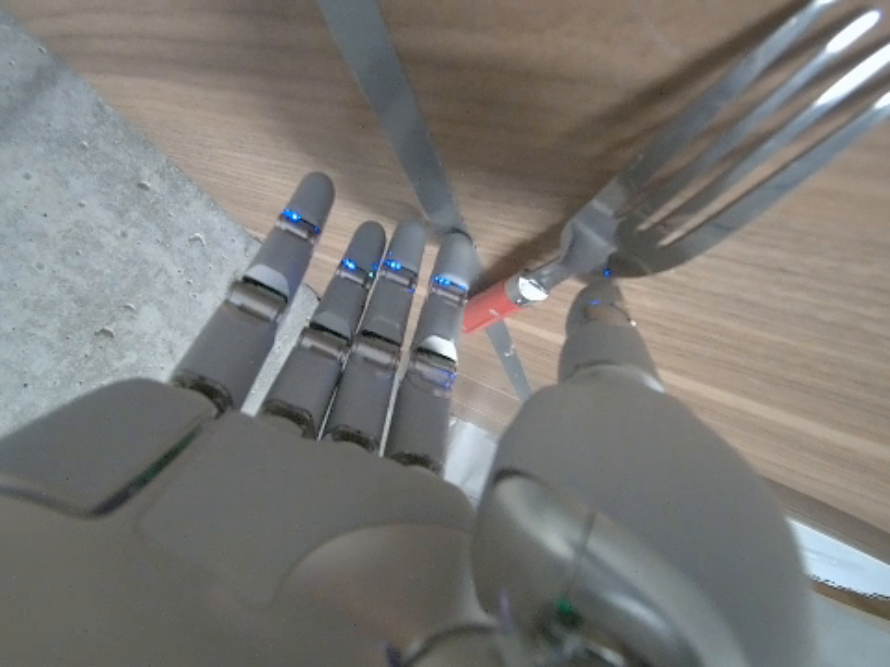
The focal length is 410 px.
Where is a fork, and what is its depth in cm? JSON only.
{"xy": [623, 241], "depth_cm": 9.7}
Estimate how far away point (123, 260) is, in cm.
28.0
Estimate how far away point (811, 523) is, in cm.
22.9
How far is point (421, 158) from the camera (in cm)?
13.9
